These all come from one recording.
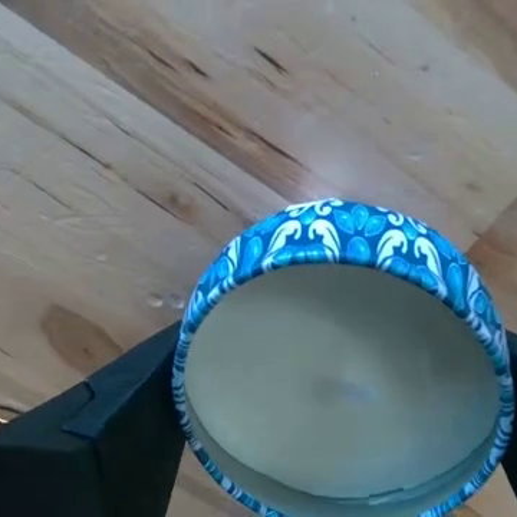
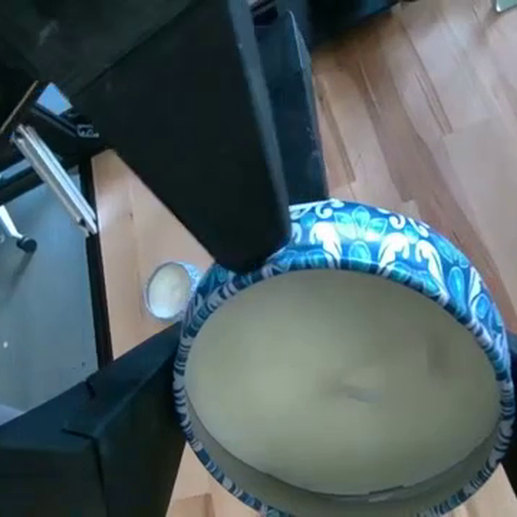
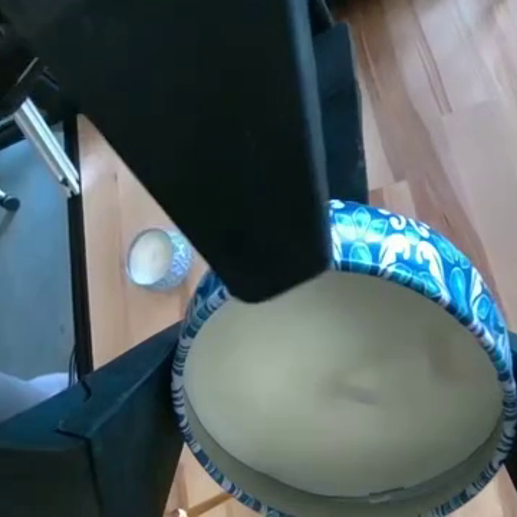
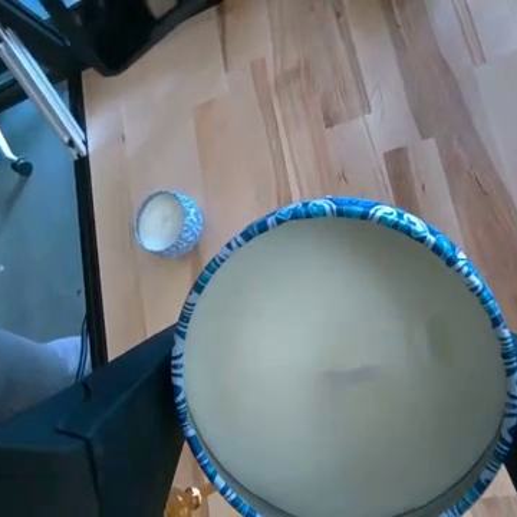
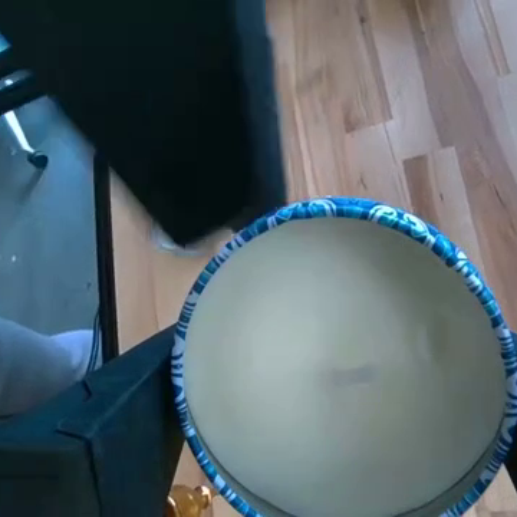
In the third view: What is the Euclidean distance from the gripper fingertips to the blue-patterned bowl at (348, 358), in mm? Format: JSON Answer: {"answer_mm": 8}
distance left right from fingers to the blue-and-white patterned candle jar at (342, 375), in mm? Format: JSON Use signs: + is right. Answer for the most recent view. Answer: {"right_mm": -2}
